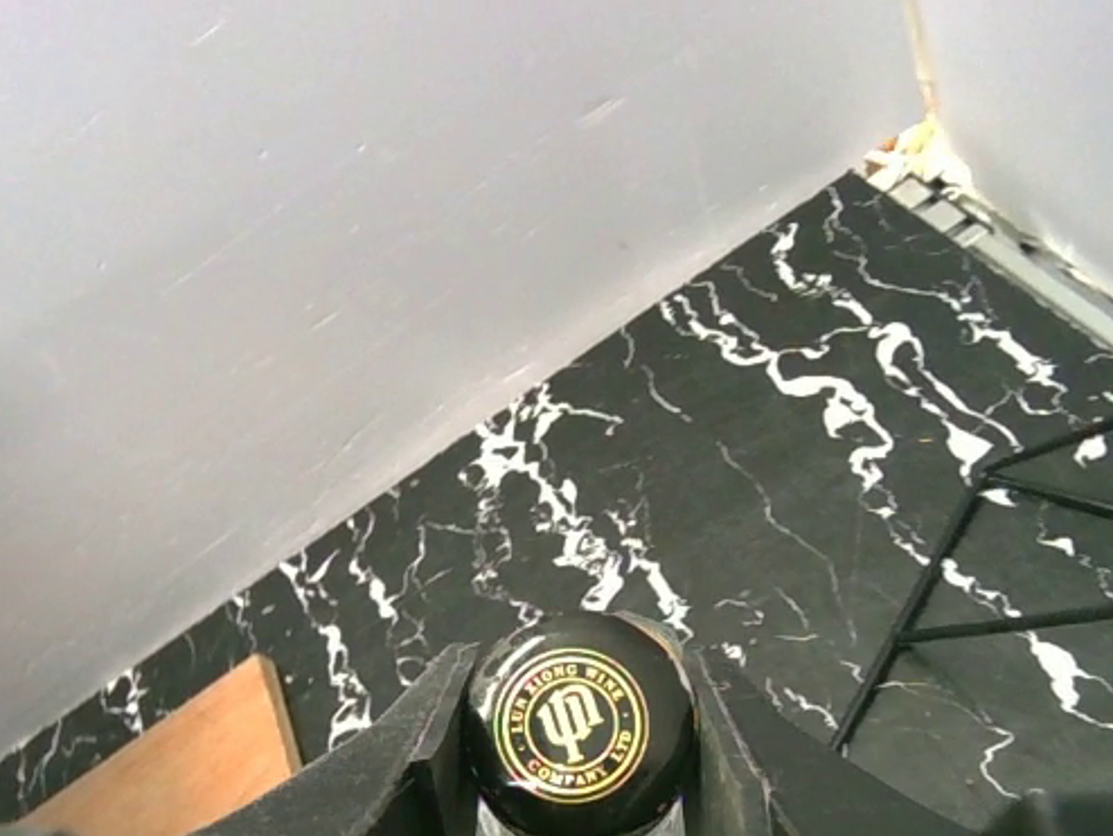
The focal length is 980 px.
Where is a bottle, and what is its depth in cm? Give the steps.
Pixel: (580, 719)
Opposite edges: (480, 806), (678, 808)
Size in the image = √((678 − 480)² + (808 − 806)²) = 198 px
Actual size ≈ 2.4 cm
Distance from the camera = focal length × actual size ÷ size in the image = 980 × 2.4 ÷ 198 = 11.9 cm
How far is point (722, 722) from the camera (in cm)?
11.0
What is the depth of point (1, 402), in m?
0.454
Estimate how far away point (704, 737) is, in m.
0.119
